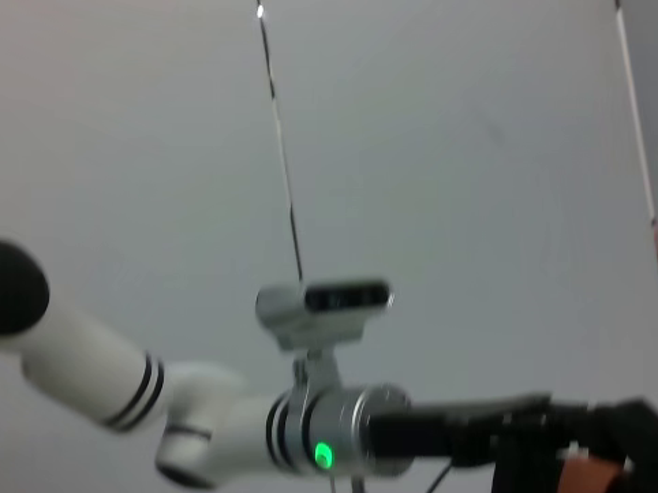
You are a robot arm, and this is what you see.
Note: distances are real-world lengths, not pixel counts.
From the point at (18, 282) to the point at (619, 327) it is 69.0cm.
When the point at (18, 282) and the point at (18, 22) are compared by distance to the camera, the closer is the point at (18, 282).
The point at (477, 30) sits 92.9cm from the camera.
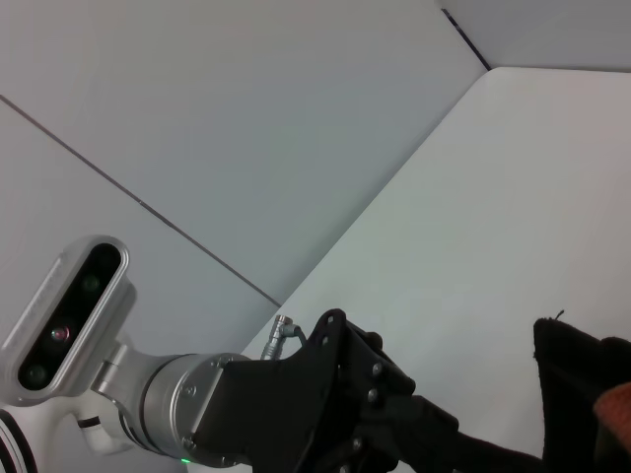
From the point at (459, 190) to the point at (216, 59) it is 30.3cm.
The point at (329, 286) sits 69.0cm from the camera.
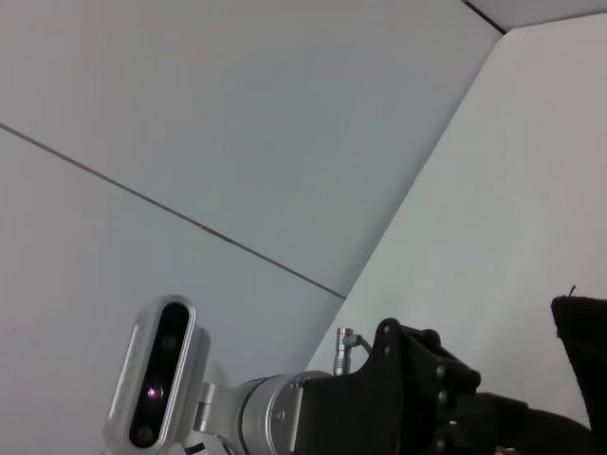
From the point at (412, 286) to the point at (472, 198) it is 11.7cm.
The point at (290, 226) sits 74.5cm from the camera.
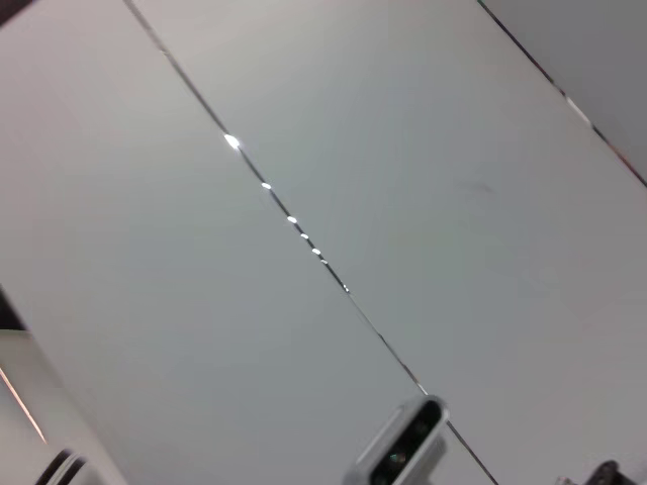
From the point at (356, 369) to the point at (616, 269) it is 37.3cm.
The point at (201, 276) sits 87.2cm from the camera.
